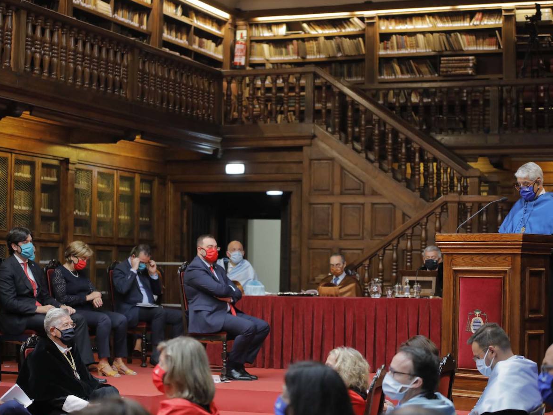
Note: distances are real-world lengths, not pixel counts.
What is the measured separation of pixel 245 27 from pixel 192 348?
10.0m

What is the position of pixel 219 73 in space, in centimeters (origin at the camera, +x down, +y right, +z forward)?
(-159, -67, 1082)

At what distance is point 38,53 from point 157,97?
1888 millimetres

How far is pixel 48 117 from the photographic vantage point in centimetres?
831

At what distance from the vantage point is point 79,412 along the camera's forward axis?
90.5 inches

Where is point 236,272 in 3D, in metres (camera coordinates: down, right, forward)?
(0.64, -0.40, 9.07)

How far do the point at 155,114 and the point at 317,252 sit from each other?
8.06 ft

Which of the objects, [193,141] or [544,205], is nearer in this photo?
[544,205]

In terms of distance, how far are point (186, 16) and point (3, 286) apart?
19.9 feet

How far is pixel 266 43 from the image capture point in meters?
12.7

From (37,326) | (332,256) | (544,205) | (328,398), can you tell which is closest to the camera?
(328,398)

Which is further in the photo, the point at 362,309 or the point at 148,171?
the point at 148,171

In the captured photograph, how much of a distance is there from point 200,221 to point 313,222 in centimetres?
190

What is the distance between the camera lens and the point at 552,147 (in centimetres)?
1051

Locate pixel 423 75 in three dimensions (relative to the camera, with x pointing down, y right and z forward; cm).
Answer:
(-172, 191, 1193)

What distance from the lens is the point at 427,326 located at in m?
7.40

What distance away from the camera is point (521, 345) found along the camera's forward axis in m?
5.29

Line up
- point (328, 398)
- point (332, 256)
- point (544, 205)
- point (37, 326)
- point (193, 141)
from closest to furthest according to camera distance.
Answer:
point (328, 398)
point (544, 205)
point (37, 326)
point (332, 256)
point (193, 141)

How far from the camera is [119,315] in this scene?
7903 millimetres

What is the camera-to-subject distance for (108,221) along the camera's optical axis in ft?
34.5

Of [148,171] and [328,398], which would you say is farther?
[148,171]

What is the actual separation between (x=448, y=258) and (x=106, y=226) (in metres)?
5.74

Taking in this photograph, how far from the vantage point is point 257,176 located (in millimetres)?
10935
